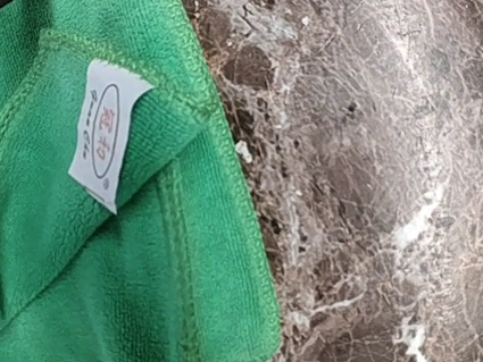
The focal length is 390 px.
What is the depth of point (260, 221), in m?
0.133
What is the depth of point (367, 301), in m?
0.125
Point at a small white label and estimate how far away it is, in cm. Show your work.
Position in the image: (114, 89)
Edge pixels: (87, 190), (122, 69)
Apparent size = sqrt((122 - 87)^2 + (190 - 69)^2) = 126 px
Actual size ≈ 4.1 cm
Distance from the camera = focal length * actual size / apparent size = 390 * 4.1 / 126 = 12.7 cm
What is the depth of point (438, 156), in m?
0.114
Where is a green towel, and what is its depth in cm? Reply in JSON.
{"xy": [83, 312], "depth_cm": 13.5}
